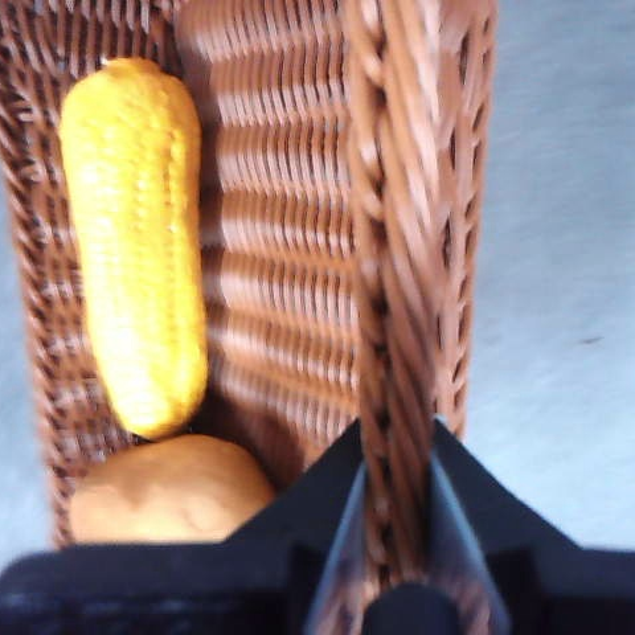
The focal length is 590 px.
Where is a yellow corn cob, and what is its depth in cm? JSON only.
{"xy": [130, 125], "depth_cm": 20.0}
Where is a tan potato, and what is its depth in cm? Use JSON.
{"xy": [188, 488], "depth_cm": 19.7}
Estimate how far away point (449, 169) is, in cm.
11.0
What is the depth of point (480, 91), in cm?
12.7
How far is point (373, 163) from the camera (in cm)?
10.5
